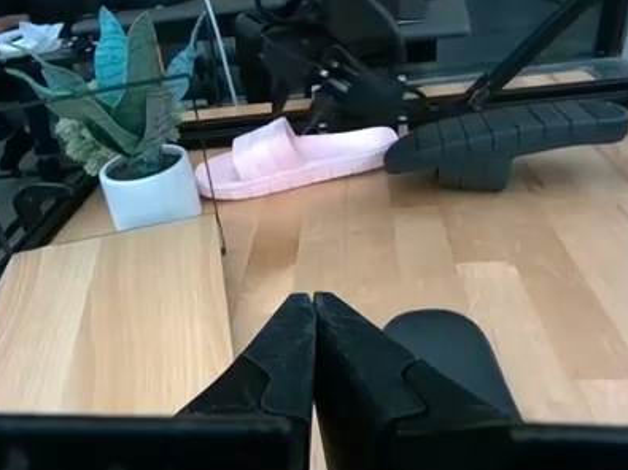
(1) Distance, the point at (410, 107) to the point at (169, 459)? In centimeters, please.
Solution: I get 73.1 centimeters.
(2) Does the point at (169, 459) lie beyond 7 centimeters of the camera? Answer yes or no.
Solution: No.
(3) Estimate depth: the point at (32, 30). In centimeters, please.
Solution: Approximately 202.6 centimeters.
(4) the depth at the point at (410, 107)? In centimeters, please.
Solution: Estimated at 72.5 centimeters.
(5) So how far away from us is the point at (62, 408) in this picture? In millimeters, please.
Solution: Around 300 millimeters.
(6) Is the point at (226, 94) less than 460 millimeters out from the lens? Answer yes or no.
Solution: No.
